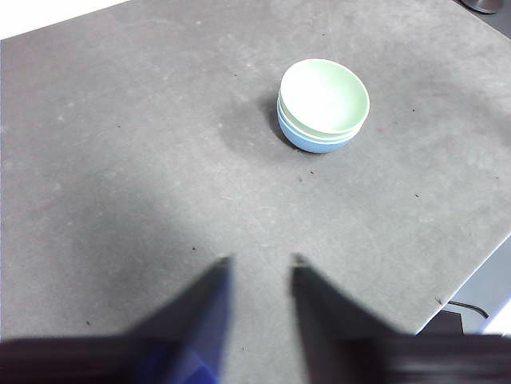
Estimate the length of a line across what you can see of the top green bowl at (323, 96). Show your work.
Real span ≈ 13.7 cm
Edges: (280, 96), (368, 96)
Apparent span = 368 - 280 = 88 px
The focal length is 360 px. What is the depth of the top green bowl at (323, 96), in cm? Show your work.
Distance = focal length · real span / apparent span = 360 · 13.7 / 88 = 56.0 cm
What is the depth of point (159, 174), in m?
0.537
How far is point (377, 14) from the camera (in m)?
0.834
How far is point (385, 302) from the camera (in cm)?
47.3
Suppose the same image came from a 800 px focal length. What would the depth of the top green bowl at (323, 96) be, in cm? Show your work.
Distance = focal length · real span / apparent span = 800 · 13.7 / 88 = 124.5 cm
